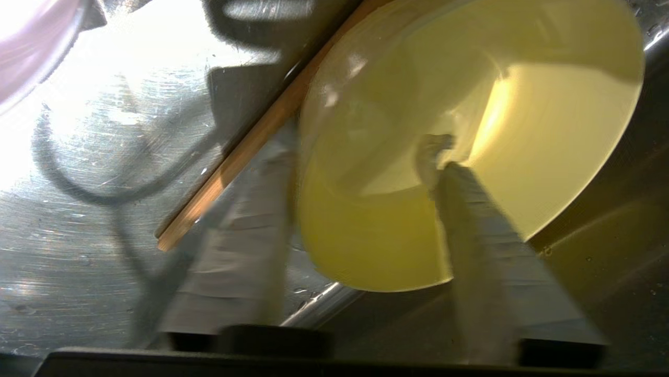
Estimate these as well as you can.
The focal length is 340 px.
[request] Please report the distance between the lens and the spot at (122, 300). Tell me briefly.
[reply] Depth: 179 millimetres.
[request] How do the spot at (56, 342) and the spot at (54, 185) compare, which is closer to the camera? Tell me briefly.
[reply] The spot at (54, 185), it seems.
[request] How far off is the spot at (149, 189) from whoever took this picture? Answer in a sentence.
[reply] It's 144 millimetres away.
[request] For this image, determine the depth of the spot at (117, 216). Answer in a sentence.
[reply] The spot at (117, 216) sits about 149 millimetres away.
